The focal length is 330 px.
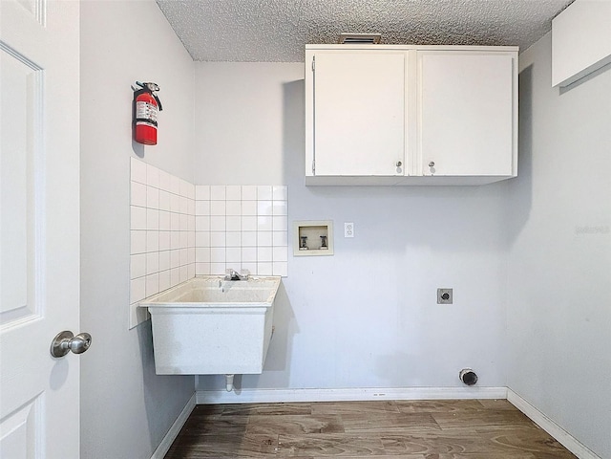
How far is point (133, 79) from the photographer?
57.1 inches

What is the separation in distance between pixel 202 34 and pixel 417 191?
1.68 meters

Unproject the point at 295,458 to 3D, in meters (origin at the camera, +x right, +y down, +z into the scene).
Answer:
(-0.05, 1.19, 1.73)

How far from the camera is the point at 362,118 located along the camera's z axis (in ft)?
6.07

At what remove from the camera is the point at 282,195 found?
2.29m

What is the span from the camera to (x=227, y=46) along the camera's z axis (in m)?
2.07

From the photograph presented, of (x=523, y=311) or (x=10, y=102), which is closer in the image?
(x=10, y=102)

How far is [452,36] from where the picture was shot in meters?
1.97

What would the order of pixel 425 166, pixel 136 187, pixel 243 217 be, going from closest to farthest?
pixel 136 187 → pixel 425 166 → pixel 243 217

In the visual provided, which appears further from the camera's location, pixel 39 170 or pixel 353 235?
pixel 353 235

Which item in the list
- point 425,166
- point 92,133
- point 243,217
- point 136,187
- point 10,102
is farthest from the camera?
point 243,217

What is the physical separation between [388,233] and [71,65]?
193cm

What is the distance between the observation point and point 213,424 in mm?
2037

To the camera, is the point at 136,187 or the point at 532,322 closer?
the point at 136,187

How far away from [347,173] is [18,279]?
1.50m

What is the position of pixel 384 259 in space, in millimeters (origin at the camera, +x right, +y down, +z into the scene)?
(548, 209, 2314)

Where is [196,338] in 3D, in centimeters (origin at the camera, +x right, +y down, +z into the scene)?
(-51, 50, 154)

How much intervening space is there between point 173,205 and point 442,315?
75.4 inches

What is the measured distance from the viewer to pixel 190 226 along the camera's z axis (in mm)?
2188

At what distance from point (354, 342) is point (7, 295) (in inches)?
78.7

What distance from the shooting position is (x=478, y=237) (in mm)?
2324

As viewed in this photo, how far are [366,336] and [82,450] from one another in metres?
1.67

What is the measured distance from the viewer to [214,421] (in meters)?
2.07
